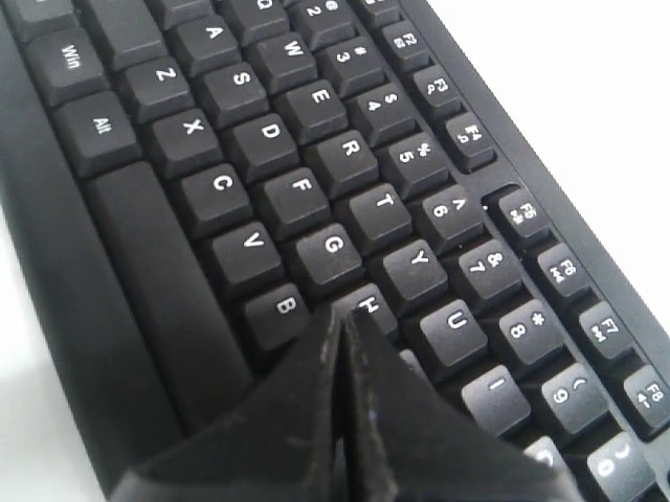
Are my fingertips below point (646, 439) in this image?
no
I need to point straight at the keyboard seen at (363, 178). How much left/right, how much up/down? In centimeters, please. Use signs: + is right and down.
[0.7, -3.6]
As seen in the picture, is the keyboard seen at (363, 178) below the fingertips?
no
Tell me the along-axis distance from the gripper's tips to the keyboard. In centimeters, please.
4.3
